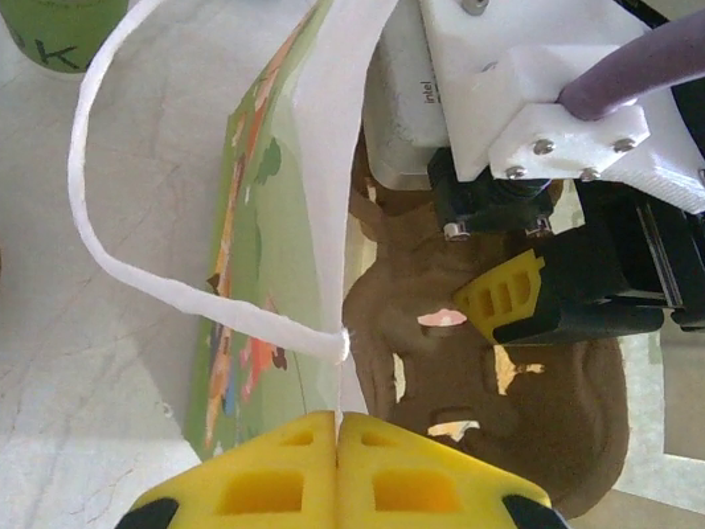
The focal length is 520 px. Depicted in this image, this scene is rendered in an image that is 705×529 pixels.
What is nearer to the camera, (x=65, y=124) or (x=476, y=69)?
(x=476, y=69)

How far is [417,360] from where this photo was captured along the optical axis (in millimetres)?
232

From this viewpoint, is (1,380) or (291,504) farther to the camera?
(1,380)

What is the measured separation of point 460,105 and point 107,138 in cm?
30.2

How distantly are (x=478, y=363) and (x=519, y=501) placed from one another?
0.165 metres

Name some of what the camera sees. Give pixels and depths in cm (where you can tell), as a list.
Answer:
- green band (57, 25)
- carrier (500, 374): 22.1 cm

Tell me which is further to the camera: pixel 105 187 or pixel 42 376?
pixel 105 187

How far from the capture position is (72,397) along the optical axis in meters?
0.295

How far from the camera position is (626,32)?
0.415 feet

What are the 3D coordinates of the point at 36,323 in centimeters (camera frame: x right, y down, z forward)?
(-18.4, 3.4, 29.5)

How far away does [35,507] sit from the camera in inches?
10.87

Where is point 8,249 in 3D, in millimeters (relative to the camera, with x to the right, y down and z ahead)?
(-203, -9, 297)

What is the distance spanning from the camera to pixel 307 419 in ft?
0.282

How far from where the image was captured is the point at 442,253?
20.9 cm

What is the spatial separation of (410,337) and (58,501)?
0.711 ft

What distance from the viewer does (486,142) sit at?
0.320 feet

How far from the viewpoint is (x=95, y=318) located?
30.9cm

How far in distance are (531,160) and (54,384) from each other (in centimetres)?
29.6
